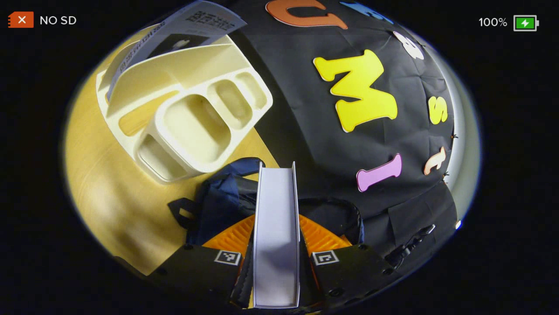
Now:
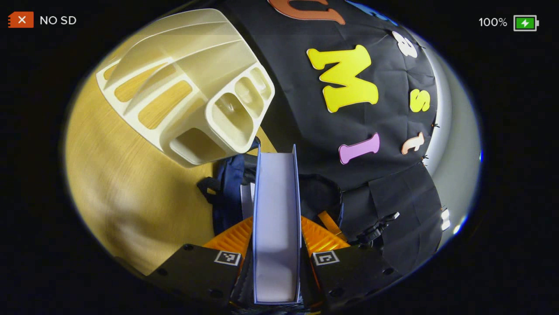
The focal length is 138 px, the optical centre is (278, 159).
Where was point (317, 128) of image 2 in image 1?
[331, 150]
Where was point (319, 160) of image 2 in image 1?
[334, 188]
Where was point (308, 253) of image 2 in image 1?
on the gripper
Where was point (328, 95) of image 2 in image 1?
[342, 111]
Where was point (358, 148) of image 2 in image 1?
[378, 173]
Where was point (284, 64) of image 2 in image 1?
[290, 78]
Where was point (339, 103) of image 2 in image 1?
[356, 120]
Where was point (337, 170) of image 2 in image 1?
[355, 198]
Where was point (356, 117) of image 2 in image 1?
[375, 136]
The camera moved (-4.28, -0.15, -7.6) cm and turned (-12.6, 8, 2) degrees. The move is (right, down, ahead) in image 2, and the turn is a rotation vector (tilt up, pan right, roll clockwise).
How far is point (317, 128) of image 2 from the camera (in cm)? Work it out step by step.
Match in image 1: (331, 150)
Lens distortion: too large to triangulate
Estimated depth ≈ 64.1 cm
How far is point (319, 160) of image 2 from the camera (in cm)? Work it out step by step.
Match in image 1: (334, 188)
Lens distortion: too large to triangulate
Estimated depth ≈ 79.6 cm
